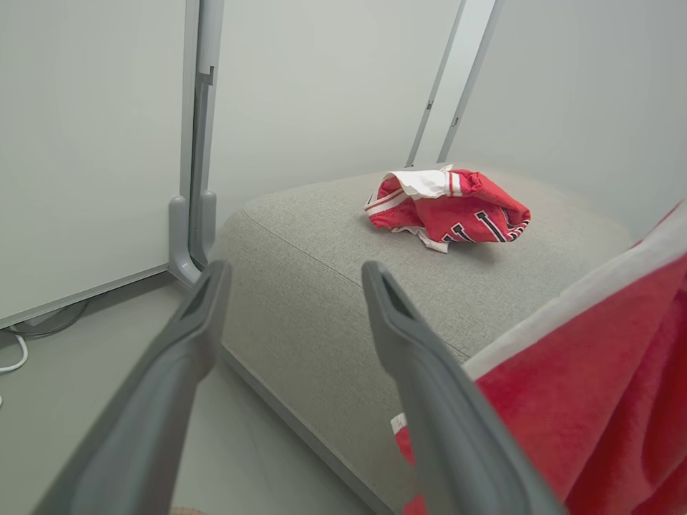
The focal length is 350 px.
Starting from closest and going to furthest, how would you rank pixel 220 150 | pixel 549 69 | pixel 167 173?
pixel 167 173 → pixel 220 150 → pixel 549 69

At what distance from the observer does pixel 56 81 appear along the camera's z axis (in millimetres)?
441

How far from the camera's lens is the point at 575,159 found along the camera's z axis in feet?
3.845

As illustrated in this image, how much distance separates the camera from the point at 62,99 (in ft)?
1.499

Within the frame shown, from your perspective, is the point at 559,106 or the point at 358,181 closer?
the point at 358,181

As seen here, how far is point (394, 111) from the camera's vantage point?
4.044 feet

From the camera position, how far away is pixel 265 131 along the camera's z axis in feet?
2.648

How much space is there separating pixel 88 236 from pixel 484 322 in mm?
644

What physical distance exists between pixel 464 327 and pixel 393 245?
0.440 feet

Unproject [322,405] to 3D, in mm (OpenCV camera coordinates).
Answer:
(-26, 181, 431)

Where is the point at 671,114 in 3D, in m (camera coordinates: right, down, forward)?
(0.917, -0.400, 1.006)

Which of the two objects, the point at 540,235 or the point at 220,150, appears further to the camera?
the point at 220,150

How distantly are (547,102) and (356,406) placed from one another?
47.79 inches

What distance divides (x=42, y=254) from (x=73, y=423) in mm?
279

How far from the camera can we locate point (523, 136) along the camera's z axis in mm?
1244

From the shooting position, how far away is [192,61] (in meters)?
0.595

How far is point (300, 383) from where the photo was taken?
0.447 m

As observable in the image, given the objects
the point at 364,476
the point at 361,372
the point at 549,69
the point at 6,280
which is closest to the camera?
the point at 361,372

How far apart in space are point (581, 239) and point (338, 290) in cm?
48.1

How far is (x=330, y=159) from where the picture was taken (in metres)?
1.075

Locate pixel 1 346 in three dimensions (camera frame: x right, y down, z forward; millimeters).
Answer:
(-610, 162, 552)

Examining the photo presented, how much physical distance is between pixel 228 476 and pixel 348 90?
94.4 centimetres
